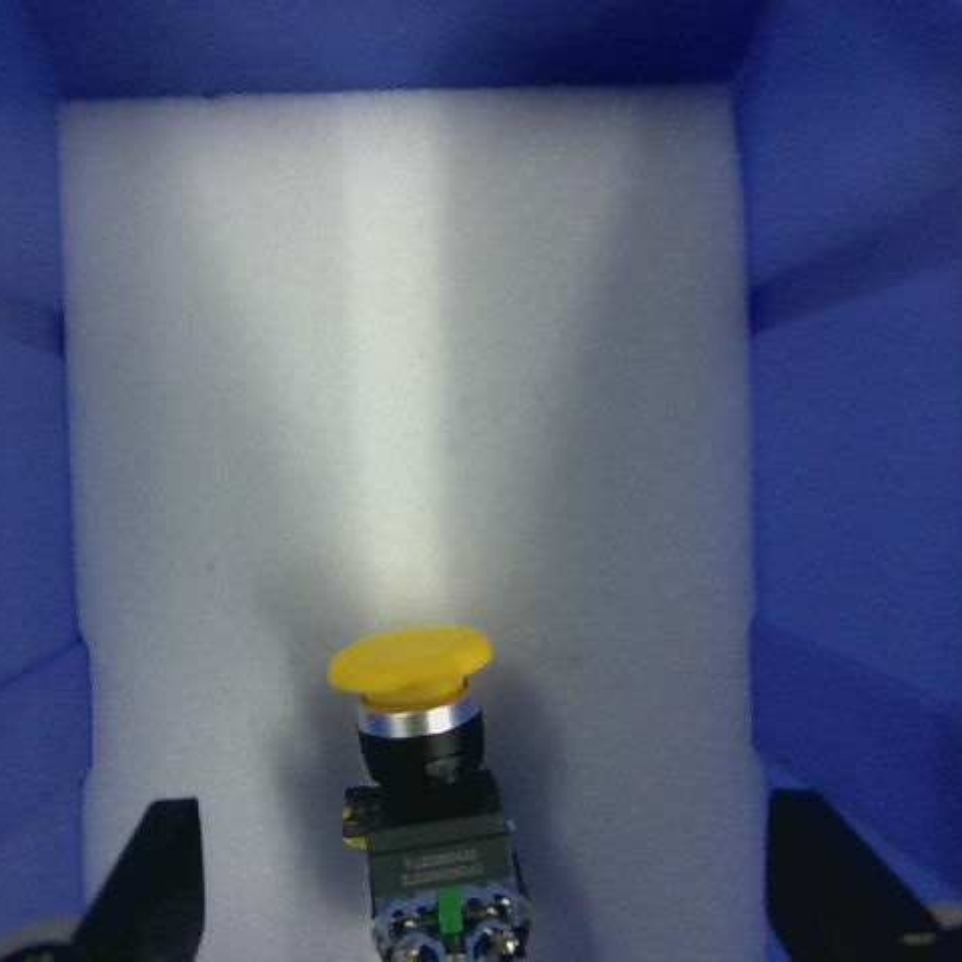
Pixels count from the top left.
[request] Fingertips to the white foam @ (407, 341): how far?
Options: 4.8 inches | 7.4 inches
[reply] 4.8 inches
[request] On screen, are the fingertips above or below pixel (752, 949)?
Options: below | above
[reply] above
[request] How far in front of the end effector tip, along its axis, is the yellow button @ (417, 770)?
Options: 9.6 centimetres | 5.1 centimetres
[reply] 5.1 centimetres
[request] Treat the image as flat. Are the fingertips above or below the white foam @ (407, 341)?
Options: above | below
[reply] below
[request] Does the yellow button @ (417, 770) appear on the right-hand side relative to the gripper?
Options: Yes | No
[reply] No
